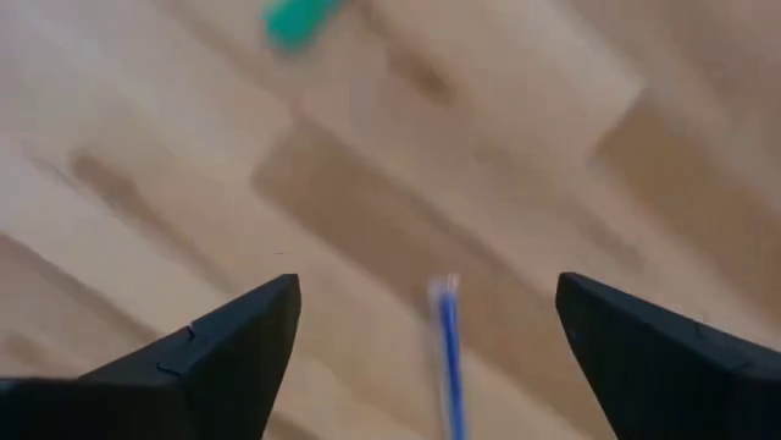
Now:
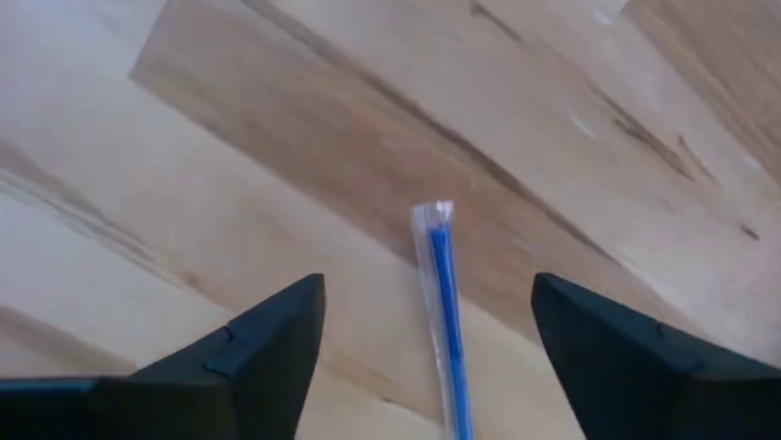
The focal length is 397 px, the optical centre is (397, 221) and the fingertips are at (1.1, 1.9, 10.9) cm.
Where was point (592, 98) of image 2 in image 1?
[580, 213]
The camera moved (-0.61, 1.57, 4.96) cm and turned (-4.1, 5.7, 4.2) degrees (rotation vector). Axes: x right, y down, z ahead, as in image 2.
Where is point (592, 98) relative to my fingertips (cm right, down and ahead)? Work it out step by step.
Same point in image 1: (580, 213)
Lens distortion: small
Without the rotation = (580, 213) rotated by (4.1, -5.7, -4.2) degrees = (533, 174)
Disparity in y = 174 - 98 = 76 px
Pixels from centre = 174 - 221 = -47 px
Depth = (focal length * move down - pixels from centre * move ahead) / disparity = (397 * 1.57 - (-47) * 4.96) / 76 = (623.29 - (-233.12)) / 76 = 856.41 / 76 = 11.3 cm
Right of the camera = (x - centre x) * depth / focal length = (592 - 397) * 11.3 / 397 = 5.6 cm
Down from the camera = (y - centre y) * depth / focal length = (98 - 221) * 11.3 / 397 = -3.5 cm
From the fingertips = (right, down, depth) - fingertips = (5.6, -3.5, 11.3) - (1.1, 1.9, 10.9) = (4.5, -5.4, 0.4) cm
Between the fingers? no
